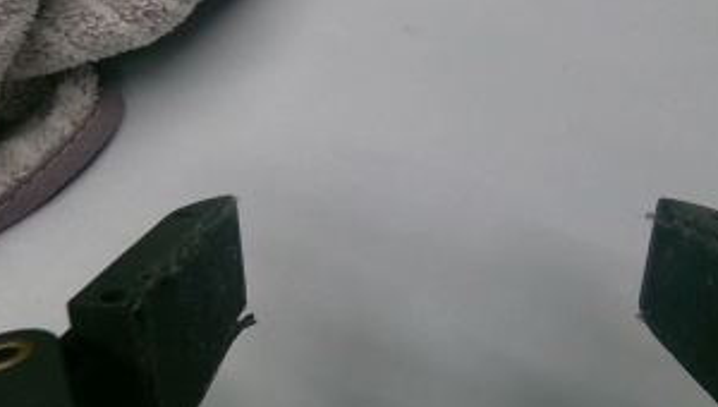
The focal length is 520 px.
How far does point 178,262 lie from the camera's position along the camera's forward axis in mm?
76

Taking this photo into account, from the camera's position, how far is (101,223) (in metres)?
0.147

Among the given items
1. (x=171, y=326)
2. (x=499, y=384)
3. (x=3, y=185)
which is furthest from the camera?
(x=3, y=185)

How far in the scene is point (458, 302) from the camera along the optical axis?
0.130 m

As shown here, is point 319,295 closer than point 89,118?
Yes

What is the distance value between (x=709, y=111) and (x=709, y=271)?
114 millimetres

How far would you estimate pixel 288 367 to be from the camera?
4.85 inches

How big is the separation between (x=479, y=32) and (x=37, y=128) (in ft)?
0.470

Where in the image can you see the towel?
[1, 53]

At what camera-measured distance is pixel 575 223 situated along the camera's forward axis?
0.460 ft

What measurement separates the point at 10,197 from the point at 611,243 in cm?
16.0

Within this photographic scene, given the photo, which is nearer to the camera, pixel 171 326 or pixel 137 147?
pixel 171 326

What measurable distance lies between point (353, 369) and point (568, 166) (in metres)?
0.086

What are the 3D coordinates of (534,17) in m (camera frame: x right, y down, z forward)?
(0.066, -0.069, 0.190)

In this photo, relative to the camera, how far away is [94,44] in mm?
145

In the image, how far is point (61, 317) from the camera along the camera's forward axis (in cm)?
13.2

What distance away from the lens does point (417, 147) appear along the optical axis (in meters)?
0.158

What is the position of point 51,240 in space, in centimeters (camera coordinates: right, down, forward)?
(-8.2, 1.0, 14.4)
